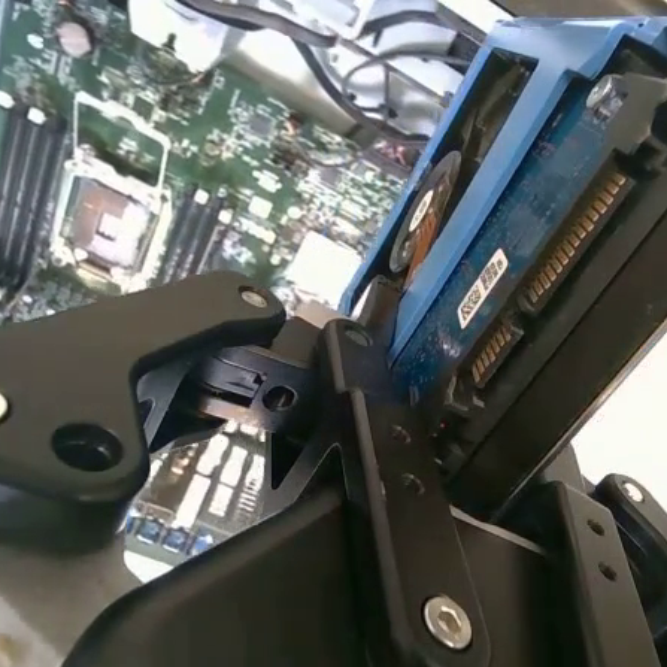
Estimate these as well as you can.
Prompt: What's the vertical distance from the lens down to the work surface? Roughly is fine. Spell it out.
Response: Four hundred forty-eight millimetres

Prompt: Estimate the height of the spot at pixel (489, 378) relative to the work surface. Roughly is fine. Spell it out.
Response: Three hundred sixty-seven millimetres

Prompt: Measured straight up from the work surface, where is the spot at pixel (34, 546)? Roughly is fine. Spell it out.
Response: Four hundred five millimetres

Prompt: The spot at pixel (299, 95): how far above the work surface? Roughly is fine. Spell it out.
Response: Zero millimetres

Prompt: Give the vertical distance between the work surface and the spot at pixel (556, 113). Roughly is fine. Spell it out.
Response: Three hundred forty millimetres

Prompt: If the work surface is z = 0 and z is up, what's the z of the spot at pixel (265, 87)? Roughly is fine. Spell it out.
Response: Zero millimetres

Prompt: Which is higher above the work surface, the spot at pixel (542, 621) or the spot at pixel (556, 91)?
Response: The spot at pixel (542, 621)

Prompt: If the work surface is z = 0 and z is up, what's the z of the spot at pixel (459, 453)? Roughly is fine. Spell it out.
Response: Three hundred seventy-one millimetres

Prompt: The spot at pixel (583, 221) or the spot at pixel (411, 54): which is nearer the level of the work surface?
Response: The spot at pixel (411, 54)

